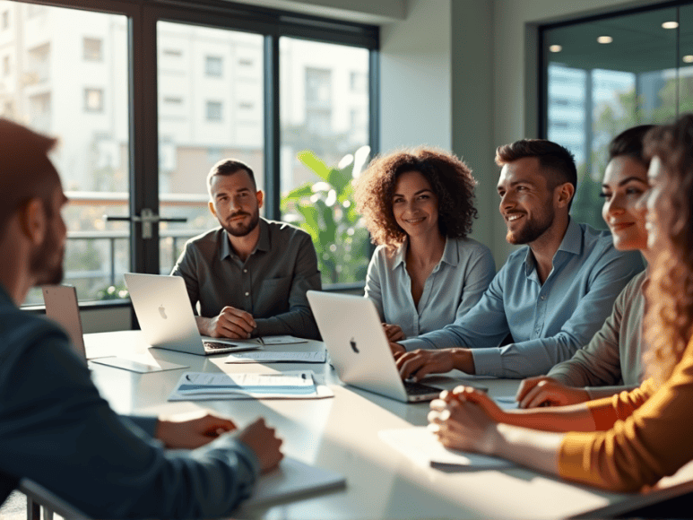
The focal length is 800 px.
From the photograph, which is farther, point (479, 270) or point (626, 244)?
point (479, 270)

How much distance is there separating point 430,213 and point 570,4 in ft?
8.67

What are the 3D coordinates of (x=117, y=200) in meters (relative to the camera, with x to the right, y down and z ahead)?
(-1.35, -0.35, 4.76)

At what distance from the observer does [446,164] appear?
10.8ft

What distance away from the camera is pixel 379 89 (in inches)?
229

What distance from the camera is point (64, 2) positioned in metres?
4.40

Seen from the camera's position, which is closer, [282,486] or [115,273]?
[282,486]

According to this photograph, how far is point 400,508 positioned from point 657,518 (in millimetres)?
513

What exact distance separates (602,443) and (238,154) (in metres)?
4.37

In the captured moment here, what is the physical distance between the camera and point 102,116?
186 inches

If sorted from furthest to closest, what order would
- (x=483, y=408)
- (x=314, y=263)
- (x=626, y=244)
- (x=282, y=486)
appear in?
(x=314, y=263) > (x=626, y=244) > (x=483, y=408) > (x=282, y=486)

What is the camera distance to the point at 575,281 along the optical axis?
2383mm

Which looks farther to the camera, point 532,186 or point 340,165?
point 340,165

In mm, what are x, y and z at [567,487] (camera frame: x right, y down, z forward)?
(341, 351, 1228)

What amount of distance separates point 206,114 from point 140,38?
72cm

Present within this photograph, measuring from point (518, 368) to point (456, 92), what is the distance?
11.5ft

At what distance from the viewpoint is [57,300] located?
2.34 metres

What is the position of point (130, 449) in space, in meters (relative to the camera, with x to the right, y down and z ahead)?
(-0.27, 0.24, 1.00)

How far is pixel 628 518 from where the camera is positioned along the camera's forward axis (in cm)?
125

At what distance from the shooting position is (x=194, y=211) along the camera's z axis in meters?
5.07

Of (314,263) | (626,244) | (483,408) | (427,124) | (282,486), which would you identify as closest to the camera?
(282,486)

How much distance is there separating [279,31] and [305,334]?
2.83 meters

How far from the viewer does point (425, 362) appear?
2.05 metres
